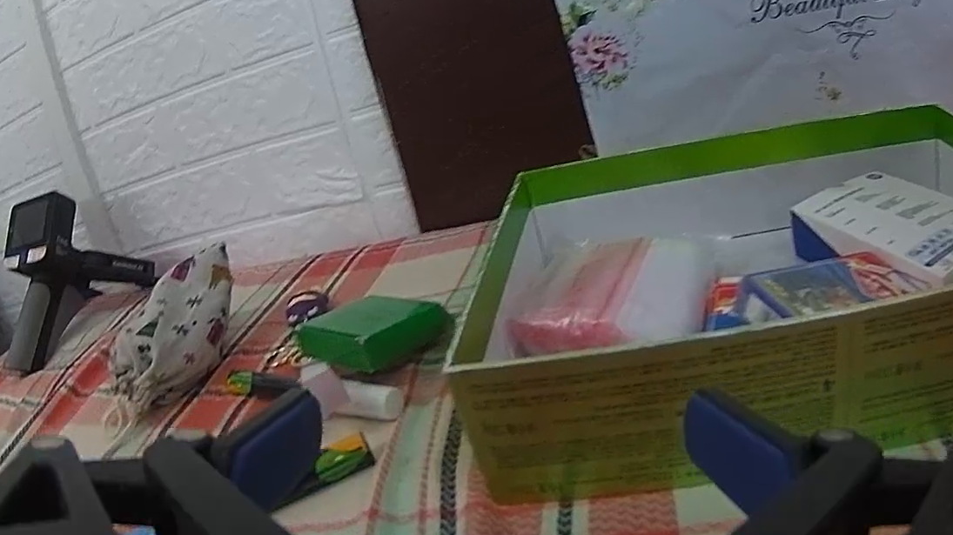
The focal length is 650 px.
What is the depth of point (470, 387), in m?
0.22
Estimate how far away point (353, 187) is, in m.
0.60
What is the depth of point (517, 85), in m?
0.53
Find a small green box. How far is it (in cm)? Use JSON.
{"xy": [375, 333], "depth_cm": 32.0}
